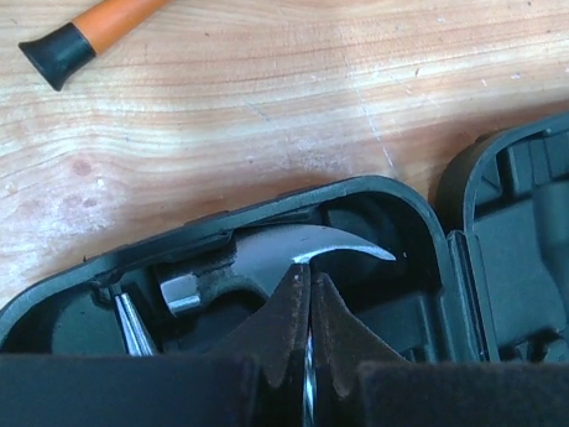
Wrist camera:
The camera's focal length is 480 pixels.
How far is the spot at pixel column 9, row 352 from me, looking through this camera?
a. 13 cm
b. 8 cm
a.
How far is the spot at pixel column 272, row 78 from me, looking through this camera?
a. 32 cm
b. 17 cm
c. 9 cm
b.
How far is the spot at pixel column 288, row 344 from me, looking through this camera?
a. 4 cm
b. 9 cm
b.
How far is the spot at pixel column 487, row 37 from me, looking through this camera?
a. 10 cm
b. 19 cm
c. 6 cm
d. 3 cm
b.
